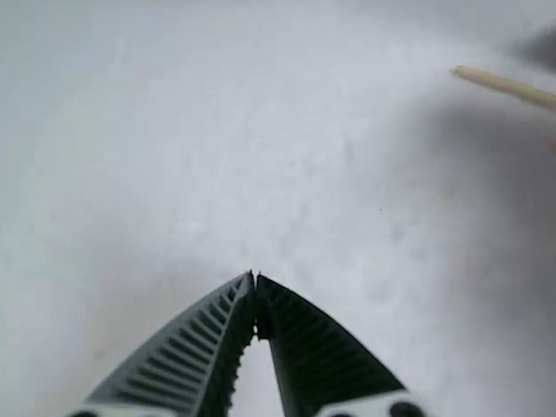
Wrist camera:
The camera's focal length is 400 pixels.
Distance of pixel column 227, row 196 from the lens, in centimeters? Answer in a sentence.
The camera sees pixel column 227, row 196 at a depth of 23.2 centimeters.

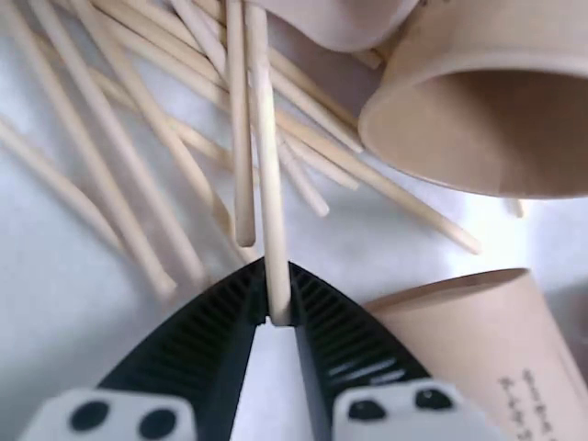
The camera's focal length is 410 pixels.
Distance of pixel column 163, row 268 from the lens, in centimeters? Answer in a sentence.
The camera sees pixel column 163, row 268 at a depth of 13.4 centimeters.

